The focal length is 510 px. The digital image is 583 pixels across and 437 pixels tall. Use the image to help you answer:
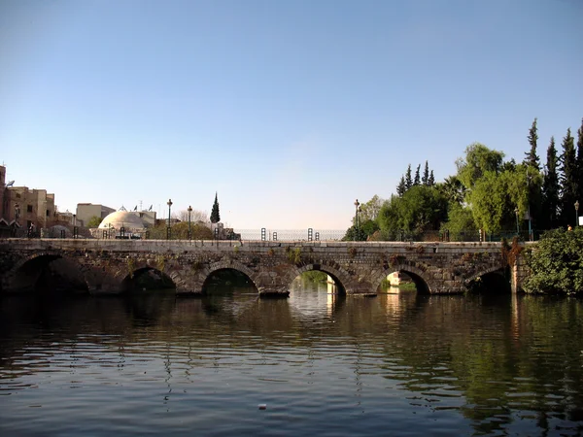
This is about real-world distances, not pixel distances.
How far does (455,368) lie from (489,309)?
14.4 meters

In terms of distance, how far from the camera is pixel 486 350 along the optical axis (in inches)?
578

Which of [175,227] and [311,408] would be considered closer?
[311,408]

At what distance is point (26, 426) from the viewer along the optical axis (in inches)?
320

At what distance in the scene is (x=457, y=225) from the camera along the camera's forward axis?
48.6 m

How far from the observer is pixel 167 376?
38.0 ft

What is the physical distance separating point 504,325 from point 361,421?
43.1 feet

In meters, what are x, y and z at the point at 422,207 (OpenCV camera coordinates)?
(14.60, -1.25, 57.28)

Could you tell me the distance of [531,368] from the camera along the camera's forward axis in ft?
40.2

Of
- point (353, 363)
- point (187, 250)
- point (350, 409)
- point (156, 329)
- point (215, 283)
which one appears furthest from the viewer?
point (215, 283)

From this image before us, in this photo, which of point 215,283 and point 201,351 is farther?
point 215,283

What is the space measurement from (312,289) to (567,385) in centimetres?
3576

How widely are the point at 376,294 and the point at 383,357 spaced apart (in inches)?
823

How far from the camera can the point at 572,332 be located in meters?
17.5

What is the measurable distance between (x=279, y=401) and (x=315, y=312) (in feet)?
52.0

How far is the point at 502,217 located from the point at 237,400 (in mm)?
36650

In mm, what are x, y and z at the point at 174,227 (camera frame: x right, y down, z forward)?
(-12753, 1005, 55844)

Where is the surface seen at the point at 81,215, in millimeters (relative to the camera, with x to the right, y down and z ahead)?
(-30260, -489, 73750)

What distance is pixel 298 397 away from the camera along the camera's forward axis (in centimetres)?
984

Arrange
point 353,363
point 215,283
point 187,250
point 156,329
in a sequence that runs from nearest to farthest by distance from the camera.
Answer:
point 353,363
point 156,329
point 187,250
point 215,283

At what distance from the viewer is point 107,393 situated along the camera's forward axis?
1007cm

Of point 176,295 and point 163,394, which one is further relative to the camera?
point 176,295

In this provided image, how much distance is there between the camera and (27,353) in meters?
14.1
